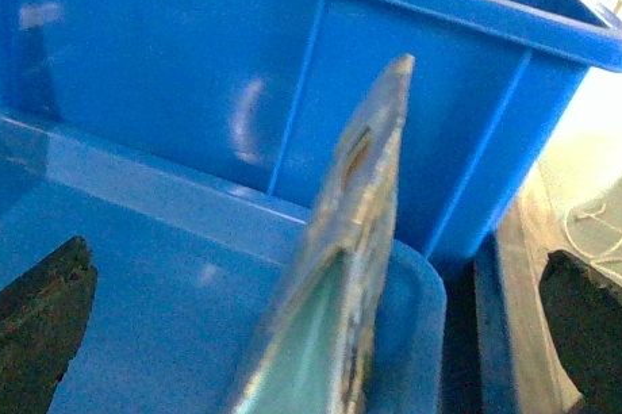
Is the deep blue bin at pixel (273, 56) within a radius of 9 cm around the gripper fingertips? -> No
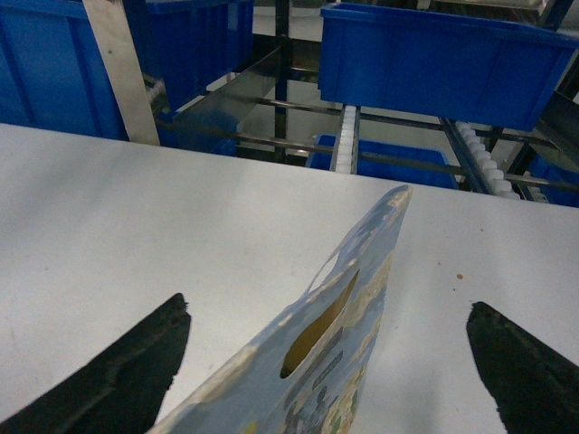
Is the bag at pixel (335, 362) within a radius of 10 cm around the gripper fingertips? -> Yes
